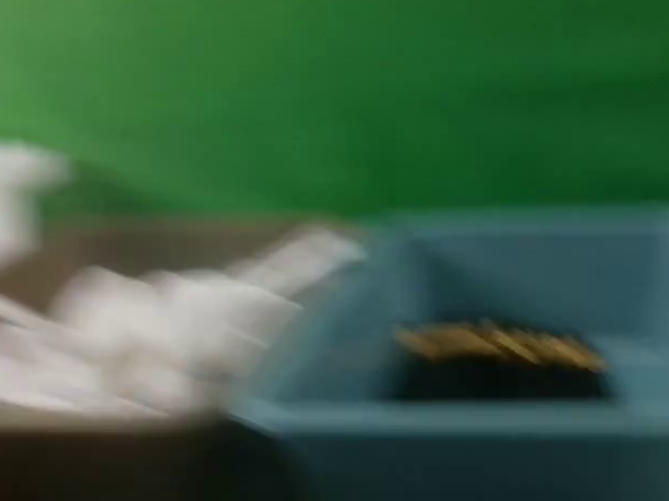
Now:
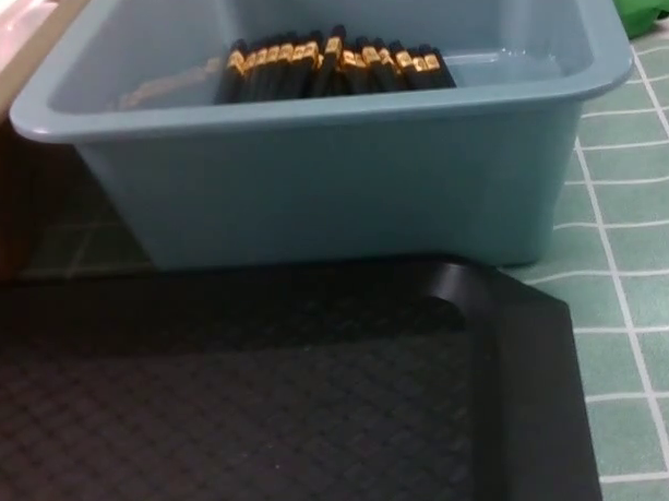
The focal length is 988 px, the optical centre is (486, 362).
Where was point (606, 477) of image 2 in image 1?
out of view
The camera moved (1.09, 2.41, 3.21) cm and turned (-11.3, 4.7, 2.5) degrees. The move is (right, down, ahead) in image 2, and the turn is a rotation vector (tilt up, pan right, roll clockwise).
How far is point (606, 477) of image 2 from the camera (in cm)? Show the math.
In image 1: out of view, so can't triangulate
Estimated depth: about 33.3 cm
